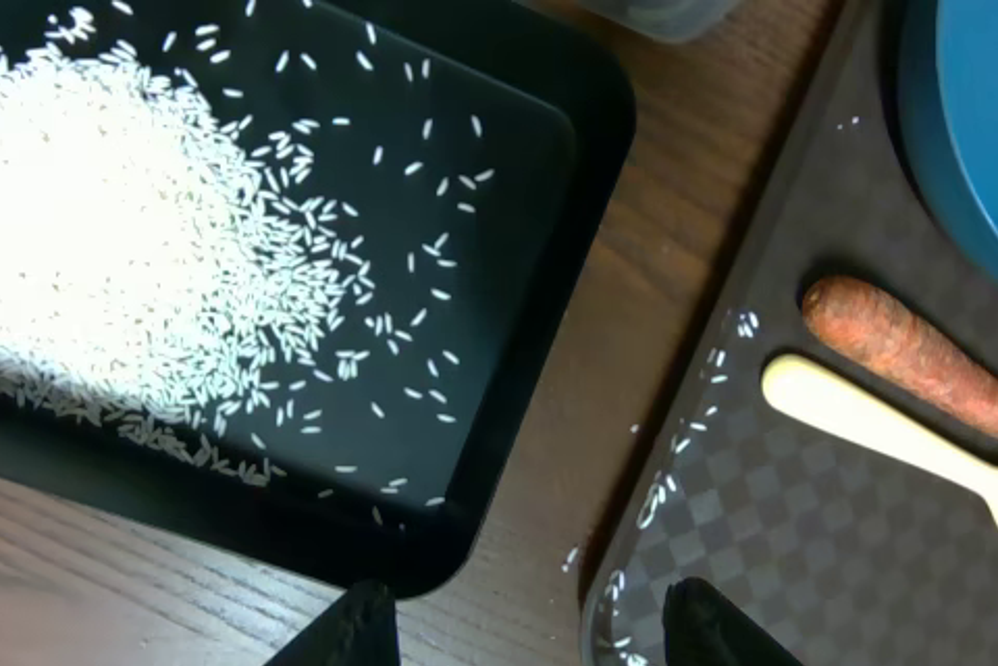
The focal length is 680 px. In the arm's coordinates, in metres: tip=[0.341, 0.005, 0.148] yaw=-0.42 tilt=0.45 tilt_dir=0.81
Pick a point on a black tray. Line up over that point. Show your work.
Black tray: pixel (522, 73)
Where the gripper would land: (454, 452)
Error right in the image ~ 0.021 m
Error up in the image ~ 0.134 m
Image right, in the arm's axes = (cos(yaw), sin(yaw)) = (cos(-0.42), sin(-0.42)) = (0.913, -0.408)
Image up, in the arm's axes = (-sin(yaw), cos(yaw)) = (0.408, 0.913)
Move = error right * image right + error up * image up = 0.021 * (0.913, -0.408) + 0.134 * (0.408, 0.913) = (0.074, 0.114) m
Goal = tip + move = (0.341, 0.005) + (0.074, 0.114) = (0.415, 0.119) m
Length of the move = sqrt(0.074**2 + 0.114**2) = 0.136 m
Lined up before moving (within 0.02 m)? 0.136 >= 0.02, so no
